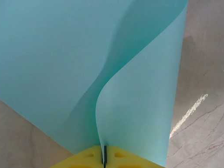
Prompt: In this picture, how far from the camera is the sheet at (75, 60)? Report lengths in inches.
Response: about 3.1 inches

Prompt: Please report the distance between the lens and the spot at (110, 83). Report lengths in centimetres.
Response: about 8.8 centimetres

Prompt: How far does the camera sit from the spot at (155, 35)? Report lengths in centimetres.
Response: about 9.3 centimetres

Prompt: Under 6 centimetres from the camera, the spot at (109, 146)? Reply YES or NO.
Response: NO

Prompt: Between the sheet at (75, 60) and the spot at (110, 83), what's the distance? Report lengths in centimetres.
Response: about 2.1 centimetres

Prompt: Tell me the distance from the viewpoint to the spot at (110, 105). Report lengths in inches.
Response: about 3.5 inches

